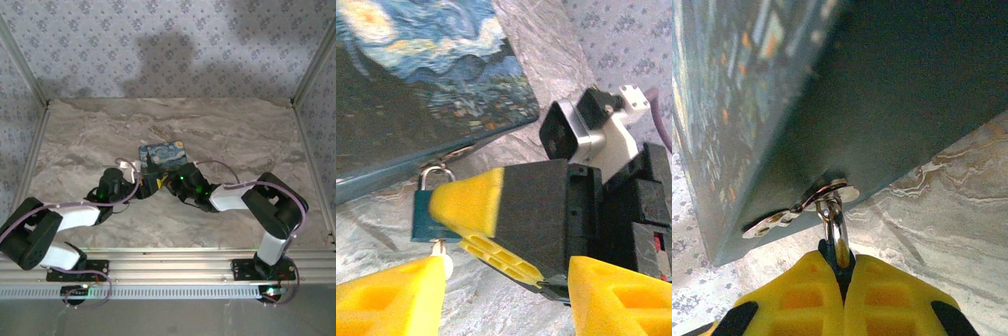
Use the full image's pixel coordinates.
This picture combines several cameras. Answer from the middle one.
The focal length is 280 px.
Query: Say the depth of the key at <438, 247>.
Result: The camera depth at the key at <438, 247> is 5.1 in.
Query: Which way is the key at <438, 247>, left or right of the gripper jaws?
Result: With the gripper as reference, the key at <438, 247> sits to the left.
